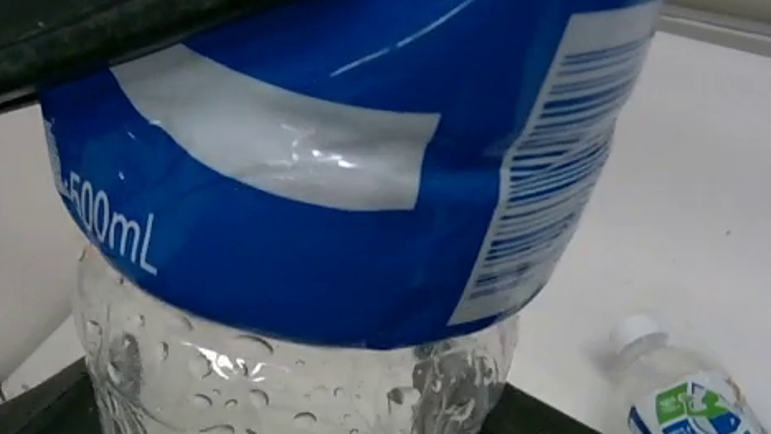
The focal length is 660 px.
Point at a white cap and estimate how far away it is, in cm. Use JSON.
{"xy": [638, 329], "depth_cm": 40.3}
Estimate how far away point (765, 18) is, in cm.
55.3
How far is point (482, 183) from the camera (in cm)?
5.5
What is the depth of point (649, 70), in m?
0.564
